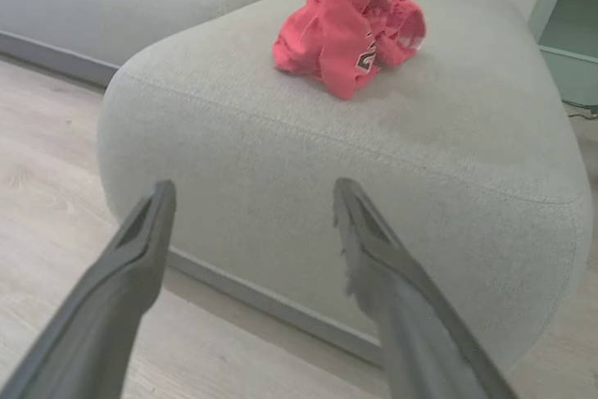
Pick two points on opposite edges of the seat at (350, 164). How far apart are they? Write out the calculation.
Actual size ≈ 57.6 cm
Edges: (98, 145), (588, 182)
Size in the image = √((588 - 98)² + (182 - 145)²) = 491 px
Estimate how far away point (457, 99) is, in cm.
43.7
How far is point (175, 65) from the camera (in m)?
0.51
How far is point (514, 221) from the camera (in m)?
0.36
